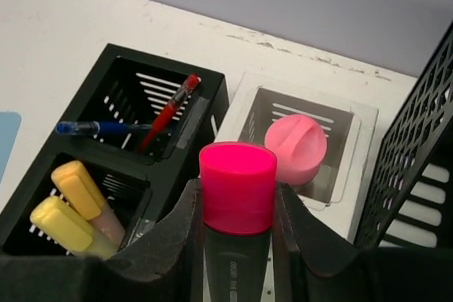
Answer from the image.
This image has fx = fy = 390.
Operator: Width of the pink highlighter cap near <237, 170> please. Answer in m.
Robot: 0.024
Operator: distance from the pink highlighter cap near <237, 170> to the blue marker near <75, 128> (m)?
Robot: 0.193
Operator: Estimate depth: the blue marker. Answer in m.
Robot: 0.276
